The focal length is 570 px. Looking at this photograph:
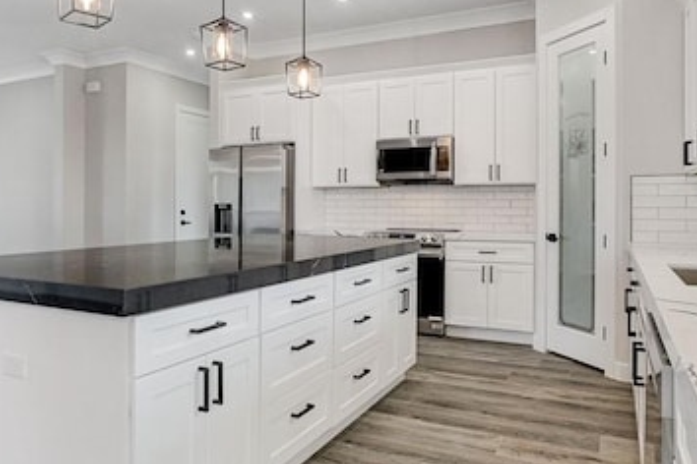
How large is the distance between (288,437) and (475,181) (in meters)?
3.24

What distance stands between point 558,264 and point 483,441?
77.1 inches

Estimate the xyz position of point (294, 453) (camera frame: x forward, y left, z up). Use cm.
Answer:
(234, 22, -89)

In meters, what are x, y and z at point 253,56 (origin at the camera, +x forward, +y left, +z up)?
(6.25, 1.08, 1.99)

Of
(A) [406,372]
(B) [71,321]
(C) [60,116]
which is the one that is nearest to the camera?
(B) [71,321]

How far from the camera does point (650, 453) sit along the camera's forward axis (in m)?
1.83

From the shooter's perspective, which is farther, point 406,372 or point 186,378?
point 406,372

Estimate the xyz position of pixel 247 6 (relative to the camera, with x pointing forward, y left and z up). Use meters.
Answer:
(5.06, 0.93, 2.07)

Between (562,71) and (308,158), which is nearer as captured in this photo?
(562,71)

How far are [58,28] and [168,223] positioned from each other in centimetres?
259

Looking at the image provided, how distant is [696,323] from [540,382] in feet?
8.76

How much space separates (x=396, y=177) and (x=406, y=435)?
2.75 m

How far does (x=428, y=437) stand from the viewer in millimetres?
2891

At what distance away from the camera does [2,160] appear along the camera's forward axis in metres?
7.73

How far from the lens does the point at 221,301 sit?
72.5 inches

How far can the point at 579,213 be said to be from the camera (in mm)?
4179

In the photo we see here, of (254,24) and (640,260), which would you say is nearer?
(640,260)

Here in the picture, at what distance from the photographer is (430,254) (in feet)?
16.3

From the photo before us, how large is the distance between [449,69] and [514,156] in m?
0.97

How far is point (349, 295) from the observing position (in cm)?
277

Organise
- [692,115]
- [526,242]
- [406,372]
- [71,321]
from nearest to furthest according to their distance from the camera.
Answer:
[71,321]
[692,115]
[406,372]
[526,242]

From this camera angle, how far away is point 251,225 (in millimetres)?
5996

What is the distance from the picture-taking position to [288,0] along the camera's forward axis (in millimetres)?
4908
